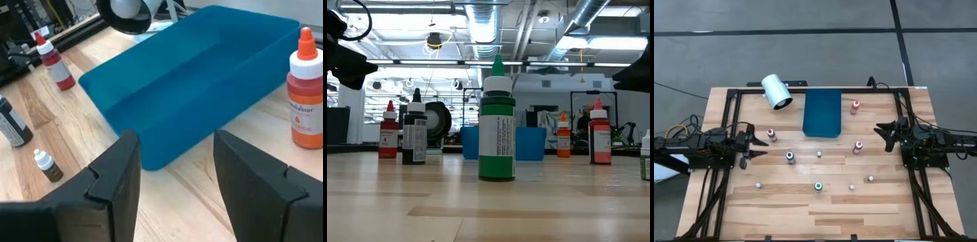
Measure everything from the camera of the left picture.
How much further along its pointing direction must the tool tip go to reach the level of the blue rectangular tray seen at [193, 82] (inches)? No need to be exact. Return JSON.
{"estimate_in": 12}

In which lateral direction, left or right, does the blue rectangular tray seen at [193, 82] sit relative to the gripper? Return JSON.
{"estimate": "right"}

